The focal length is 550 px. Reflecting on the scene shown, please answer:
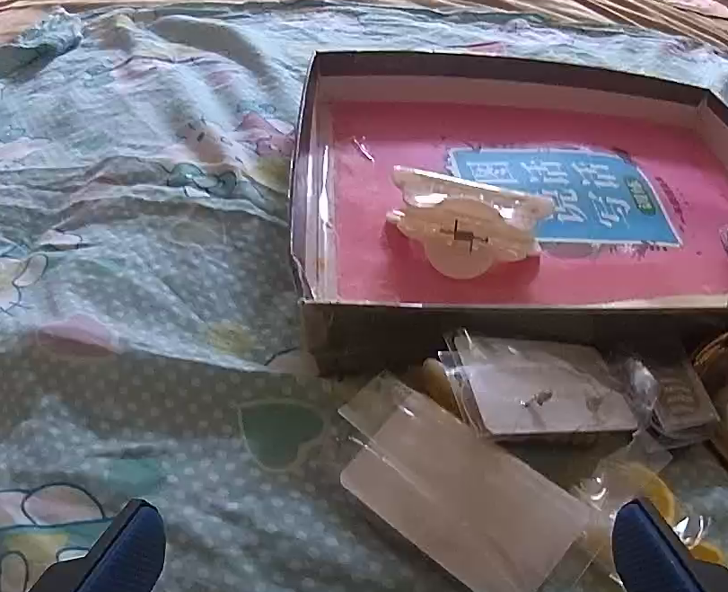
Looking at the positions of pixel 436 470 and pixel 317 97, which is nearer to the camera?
pixel 436 470

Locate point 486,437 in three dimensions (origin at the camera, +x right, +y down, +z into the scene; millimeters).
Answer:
(37, 42, 159)

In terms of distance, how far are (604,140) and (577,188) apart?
0.079 m

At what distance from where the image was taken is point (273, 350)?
221 millimetres

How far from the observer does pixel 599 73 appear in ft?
1.152

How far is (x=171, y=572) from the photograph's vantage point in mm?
149

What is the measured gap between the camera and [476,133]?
1.105 ft

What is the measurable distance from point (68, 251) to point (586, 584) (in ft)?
0.889

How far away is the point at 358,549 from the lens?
0.154 metres

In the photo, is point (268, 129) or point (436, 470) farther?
point (268, 129)

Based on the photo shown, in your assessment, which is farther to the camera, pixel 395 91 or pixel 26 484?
pixel 395 91

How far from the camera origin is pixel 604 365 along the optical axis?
7.61 inches

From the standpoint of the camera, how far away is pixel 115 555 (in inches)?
3.39

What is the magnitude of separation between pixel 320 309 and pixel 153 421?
0.073 meters

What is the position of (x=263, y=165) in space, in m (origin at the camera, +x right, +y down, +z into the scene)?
(-0.056, -0.073, 0.301)

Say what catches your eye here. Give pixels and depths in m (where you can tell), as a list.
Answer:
- clear flat packet (468, 503)
- shallow dark box (584, 321): 0.189 m
- earring card (544, 388): 0.175 m
- cartoon-cat sheet (28, 287): 0.236 m

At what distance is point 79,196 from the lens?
293 millimetres

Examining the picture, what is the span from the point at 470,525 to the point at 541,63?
0.317m
